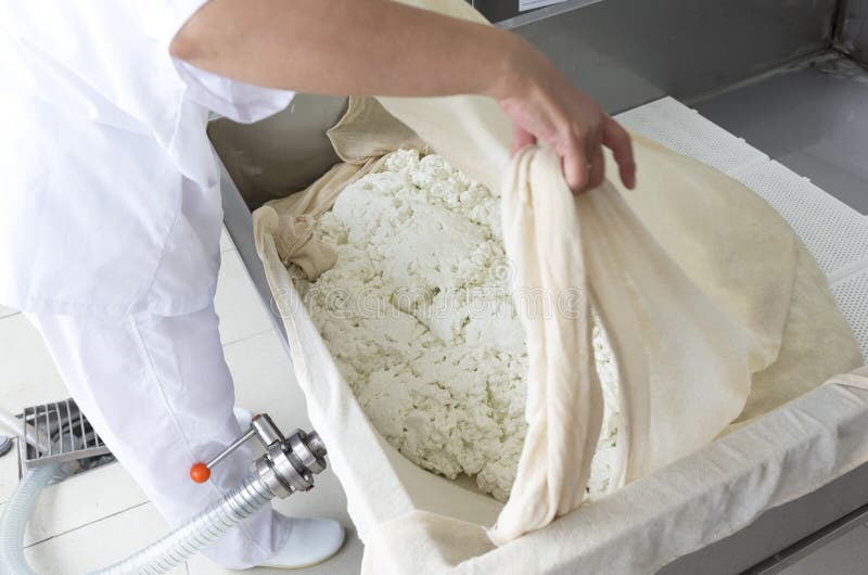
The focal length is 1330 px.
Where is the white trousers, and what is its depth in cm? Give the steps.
Position in the image: (163, 412)
Endpoints: (93, 317), (267, 556)
Apparent span = √((267 − 93)² + (556 − 317)²) = 296 px
Actual span ≈ 46.8 cm
Depth = focal length × actual span ÷ apparent span = 1330 × 46.8 ÷ 296 = 210.3 cm
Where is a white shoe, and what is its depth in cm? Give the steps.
Position in the image: (308, 544)
Endpoints: (260, 566), (343, 526)
Apparent span = √((343 − 260)² + (566 − 526)²) = 92 px
Actual span ≈ 17.1 cm
Depth = focal length × actual span ÷ apparent span = 1330 × 17.1 ÷ 92 = 247.2 cm
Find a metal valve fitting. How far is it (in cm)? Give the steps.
Position in the image: (277, 458)
Endpoints: (193, 465), (324, 458)
Apparent span = √((324 − 193)² + (465 − 458)²) = 131 px
Actual span ≈ 20.4 cm
Depth = focal length × actual span ÷ apparent span = 1330 × 20.4 ÷ 131 = 207.1 cm
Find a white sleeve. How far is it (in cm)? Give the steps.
Position in the image: (231, 94)
Endpoints: (175, 68), (282, 109)
Apparent span = √((282 − 175)² + (109 − 68)²) = 115 px
Actual span ≈ 14.0 cm
Depth = focal length × actual span ÷ apparent span = 1330 × 14.0 ÷ 115 = 161.9 cm
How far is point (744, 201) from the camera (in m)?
2.229
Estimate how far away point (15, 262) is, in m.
1.861
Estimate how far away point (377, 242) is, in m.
2.488
